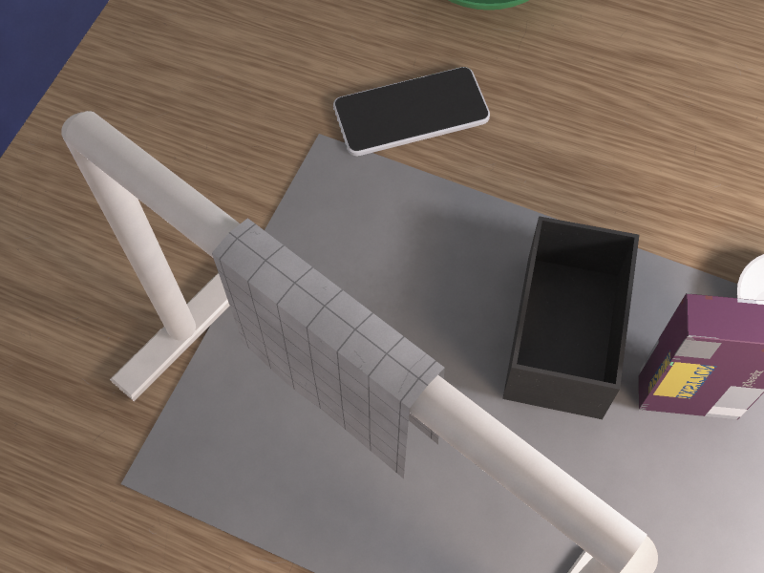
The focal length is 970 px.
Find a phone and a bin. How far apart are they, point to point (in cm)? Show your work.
Phone: at (411, 111), depth ≈ 103.4 cm
Bin: at (573, 318), depth ≈ 92.8 cm
Difference across the image ≈ 26.6 cm
Depth difference = 103.4 − 92.8 = 10.6 cm
Straight-line distance = √(difference across the image² + depth difference²) = √(26.6² + 10.6²) = 28.6 cm
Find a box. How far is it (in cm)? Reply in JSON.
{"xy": [707, 359], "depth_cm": 77.2}
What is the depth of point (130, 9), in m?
1.12
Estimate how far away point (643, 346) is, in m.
0.92
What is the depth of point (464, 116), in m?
1.03
